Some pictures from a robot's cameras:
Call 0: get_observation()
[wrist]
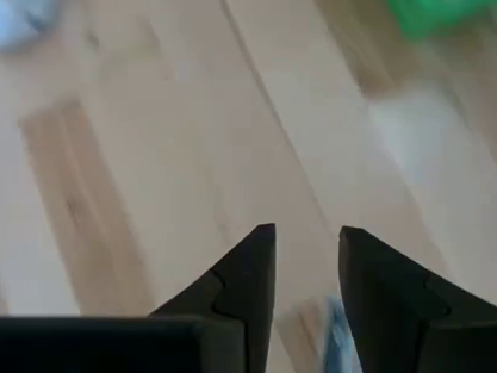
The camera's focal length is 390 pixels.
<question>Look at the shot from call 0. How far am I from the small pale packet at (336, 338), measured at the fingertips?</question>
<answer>9.8 centimetres</answer>
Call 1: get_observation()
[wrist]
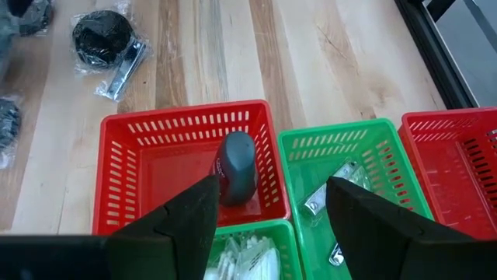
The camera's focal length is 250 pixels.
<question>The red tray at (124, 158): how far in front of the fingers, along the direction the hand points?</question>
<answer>12.3 centimetres</answer>
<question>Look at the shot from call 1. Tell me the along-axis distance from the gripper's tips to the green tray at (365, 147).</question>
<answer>15.0 centimetres</answer>
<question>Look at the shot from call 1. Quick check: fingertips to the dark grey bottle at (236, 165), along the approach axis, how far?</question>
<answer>4.7 centimetres</answer>
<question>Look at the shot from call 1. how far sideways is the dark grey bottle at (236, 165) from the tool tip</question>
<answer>left 1.9 centimetres</answer>
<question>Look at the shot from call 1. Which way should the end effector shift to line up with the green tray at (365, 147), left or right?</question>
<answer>right</answer>
